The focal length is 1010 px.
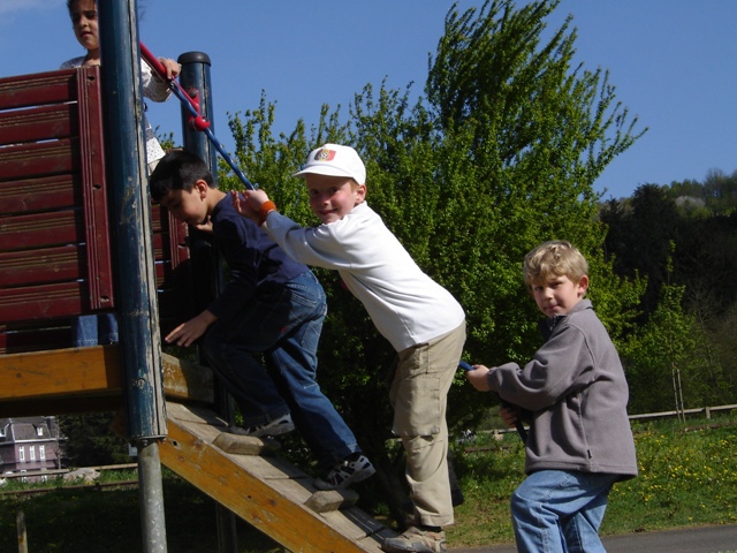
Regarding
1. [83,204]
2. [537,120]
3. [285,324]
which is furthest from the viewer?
[537,120]

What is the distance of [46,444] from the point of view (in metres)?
76.9

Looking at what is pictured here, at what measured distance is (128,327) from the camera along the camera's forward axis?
13.0 feet

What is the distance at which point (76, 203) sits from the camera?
13.4 ft

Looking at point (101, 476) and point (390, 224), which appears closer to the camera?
point (390, 224)

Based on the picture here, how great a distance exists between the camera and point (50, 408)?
221 inches

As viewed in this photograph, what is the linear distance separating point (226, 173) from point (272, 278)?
19361 millimetres

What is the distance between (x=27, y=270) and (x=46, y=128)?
1.92 feet

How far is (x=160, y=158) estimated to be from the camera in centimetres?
528

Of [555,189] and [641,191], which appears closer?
[555,189]

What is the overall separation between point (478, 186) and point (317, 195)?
19166 mm

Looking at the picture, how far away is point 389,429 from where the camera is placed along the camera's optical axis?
856 inches

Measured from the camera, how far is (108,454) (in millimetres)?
46719

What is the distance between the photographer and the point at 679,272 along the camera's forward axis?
65.1m

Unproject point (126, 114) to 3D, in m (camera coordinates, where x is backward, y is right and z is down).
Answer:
(-4.05, -0.98, -0.65)

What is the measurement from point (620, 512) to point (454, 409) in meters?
4.08

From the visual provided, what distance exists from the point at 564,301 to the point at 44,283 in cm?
210

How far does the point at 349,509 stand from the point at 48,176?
2.05m

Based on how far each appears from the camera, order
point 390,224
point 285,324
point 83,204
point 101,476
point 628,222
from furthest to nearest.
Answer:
1. point 628,222
2. point 101,476
3. point 390,224
4. point 285,324
5. point 83,204

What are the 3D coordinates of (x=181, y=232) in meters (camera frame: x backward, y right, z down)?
(-5.14, -0.96, -0.23)

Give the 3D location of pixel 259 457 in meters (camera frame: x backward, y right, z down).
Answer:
(-4.68, -0.51, 0.85)

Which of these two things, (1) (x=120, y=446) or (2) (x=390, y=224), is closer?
(2) (x=390, y=224)

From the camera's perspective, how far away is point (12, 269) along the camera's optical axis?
13.5 ft
